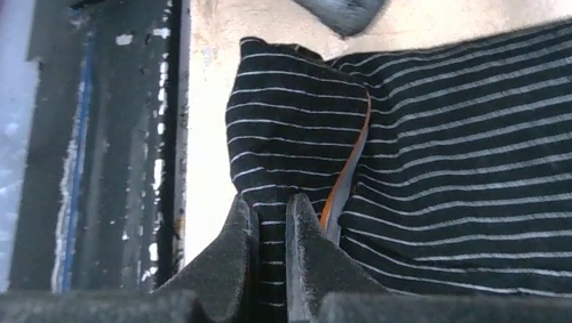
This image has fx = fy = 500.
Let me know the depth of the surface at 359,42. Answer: 18.3 centimetres
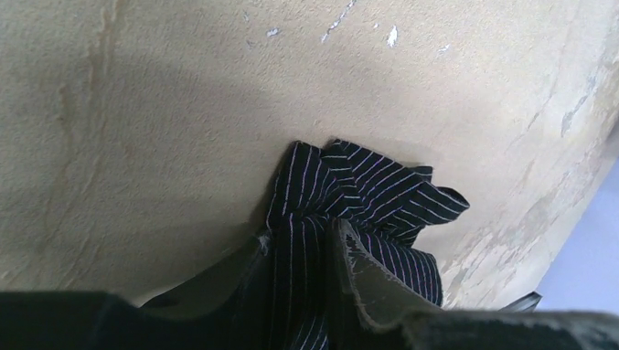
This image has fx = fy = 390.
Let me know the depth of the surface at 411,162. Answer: 19.6 centimetres
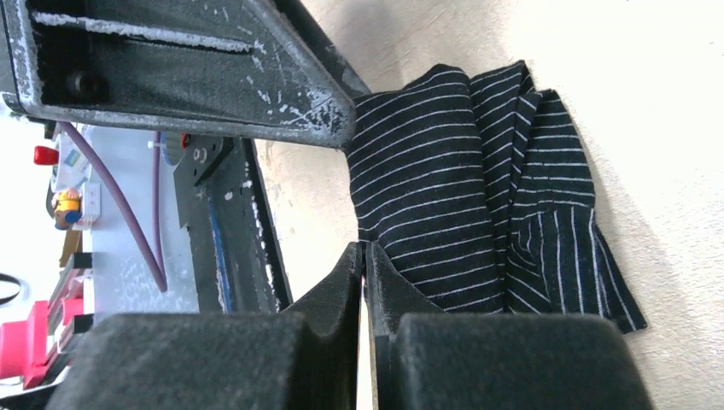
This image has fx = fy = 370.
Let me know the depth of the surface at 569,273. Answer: 11.7 centimetres
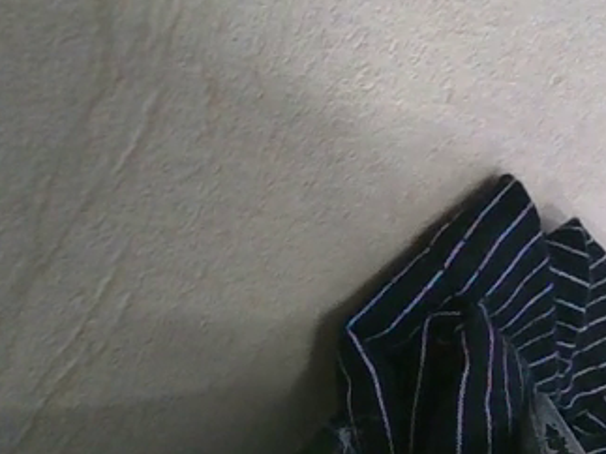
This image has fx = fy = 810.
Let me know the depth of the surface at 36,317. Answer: 10.8 centimetres
